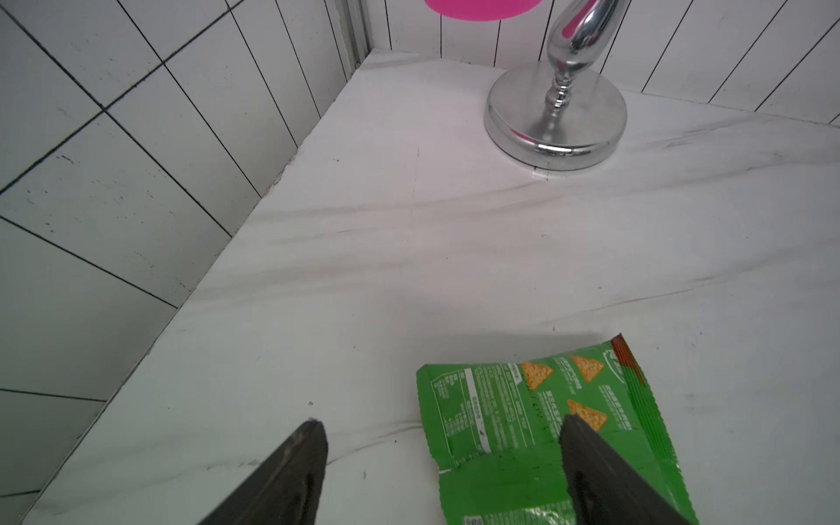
(1) Could you estimate how far the green snack bag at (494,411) is from the fingertips of the gripper in centimetres? No need to be exact.
Solution: roughly 7 centimetres
